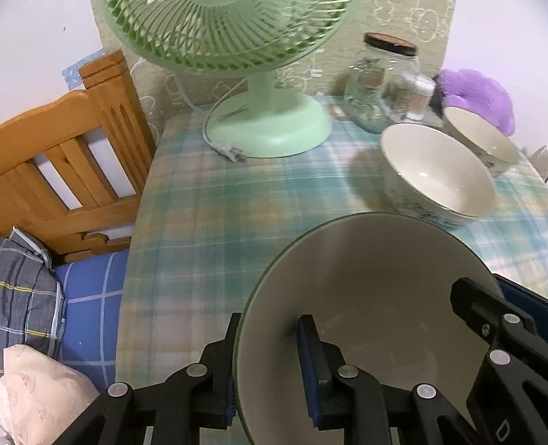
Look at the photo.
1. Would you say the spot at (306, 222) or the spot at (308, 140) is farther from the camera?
spot at (308, 140)
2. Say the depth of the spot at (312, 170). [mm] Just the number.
290
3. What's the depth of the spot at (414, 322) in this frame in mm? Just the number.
124
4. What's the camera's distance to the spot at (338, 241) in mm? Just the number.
115
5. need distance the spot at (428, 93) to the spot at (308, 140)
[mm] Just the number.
239
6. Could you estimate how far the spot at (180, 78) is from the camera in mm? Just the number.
371
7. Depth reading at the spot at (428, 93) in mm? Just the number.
337
